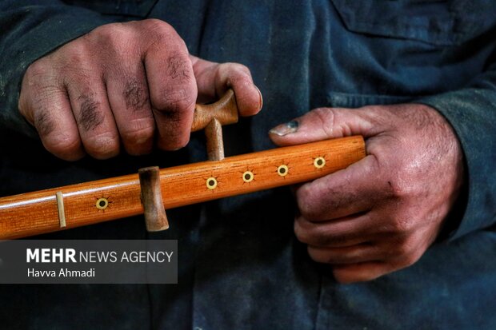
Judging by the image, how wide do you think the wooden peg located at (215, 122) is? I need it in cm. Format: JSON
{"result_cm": 2.2}
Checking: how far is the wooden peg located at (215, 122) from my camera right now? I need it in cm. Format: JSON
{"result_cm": 38.7}
